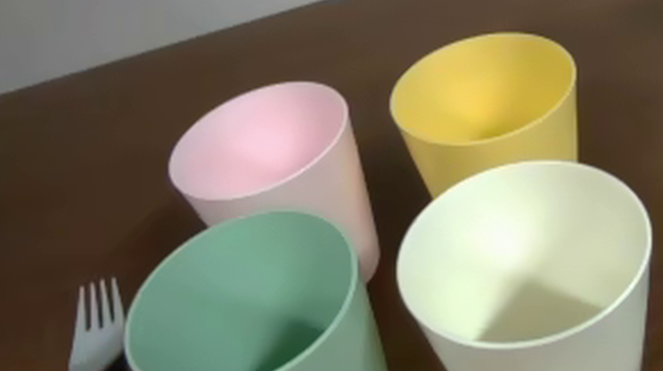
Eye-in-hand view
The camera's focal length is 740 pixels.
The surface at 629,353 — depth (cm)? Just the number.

21.6

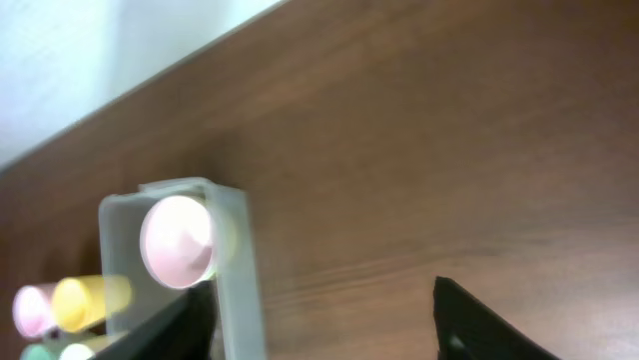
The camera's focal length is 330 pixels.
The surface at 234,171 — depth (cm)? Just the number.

48.8

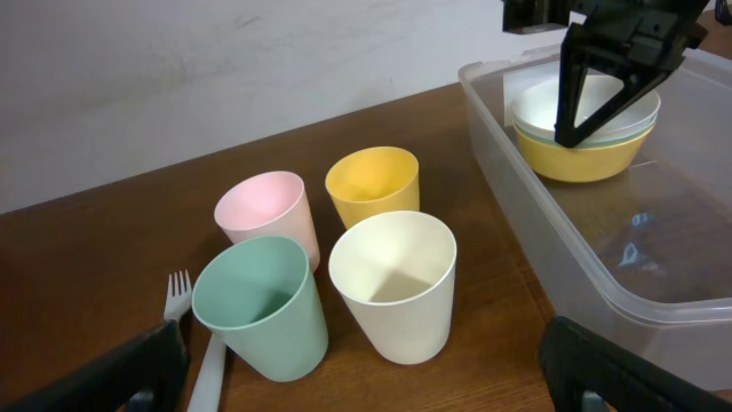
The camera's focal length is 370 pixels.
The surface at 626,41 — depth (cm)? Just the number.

23.6

